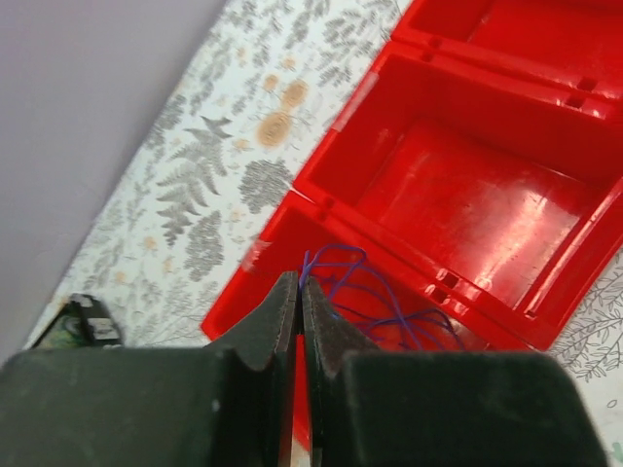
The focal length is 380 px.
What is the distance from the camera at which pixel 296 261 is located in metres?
0.29

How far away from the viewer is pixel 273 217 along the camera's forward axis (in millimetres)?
265

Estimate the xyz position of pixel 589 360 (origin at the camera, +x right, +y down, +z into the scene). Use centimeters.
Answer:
(17.2, 7.4, 22.7)

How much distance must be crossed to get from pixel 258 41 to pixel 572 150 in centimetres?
34.1

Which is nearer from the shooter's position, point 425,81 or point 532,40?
point 425,81

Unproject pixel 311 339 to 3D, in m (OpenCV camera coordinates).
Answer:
(0.002, 0.023, 0.085)

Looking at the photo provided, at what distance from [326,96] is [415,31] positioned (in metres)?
0.13

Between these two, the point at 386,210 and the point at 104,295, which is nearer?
the point at 386,210

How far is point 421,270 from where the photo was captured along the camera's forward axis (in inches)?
8.20

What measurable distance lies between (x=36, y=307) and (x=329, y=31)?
0.50 m

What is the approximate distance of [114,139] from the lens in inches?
18.21

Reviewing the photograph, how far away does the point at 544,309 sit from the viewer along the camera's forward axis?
208 mm

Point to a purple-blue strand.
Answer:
[369, 292]

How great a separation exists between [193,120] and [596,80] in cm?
38.6

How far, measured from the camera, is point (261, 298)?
28.8 cm

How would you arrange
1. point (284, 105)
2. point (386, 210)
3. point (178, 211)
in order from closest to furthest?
1. point (386, 210)
2. point (284, 105)
3. point (178, 211)

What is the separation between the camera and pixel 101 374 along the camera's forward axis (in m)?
0.03

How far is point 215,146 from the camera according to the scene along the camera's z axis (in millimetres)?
422
